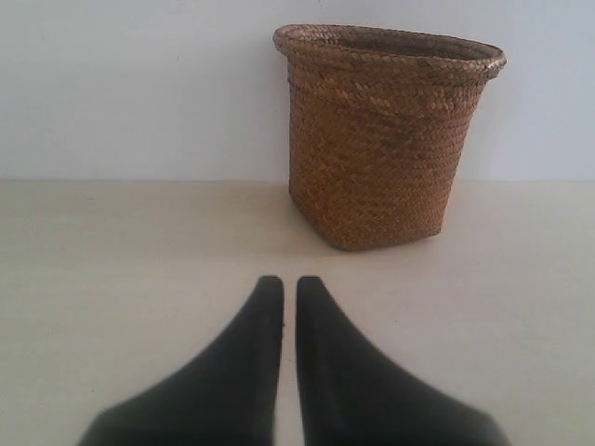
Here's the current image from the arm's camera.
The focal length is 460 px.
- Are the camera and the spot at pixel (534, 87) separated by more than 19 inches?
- Yes.
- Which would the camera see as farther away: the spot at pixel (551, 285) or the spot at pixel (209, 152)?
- The spot at pixel (209, 152).
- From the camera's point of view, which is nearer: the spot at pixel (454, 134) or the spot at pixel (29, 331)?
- The spot at pixel (29, 331).
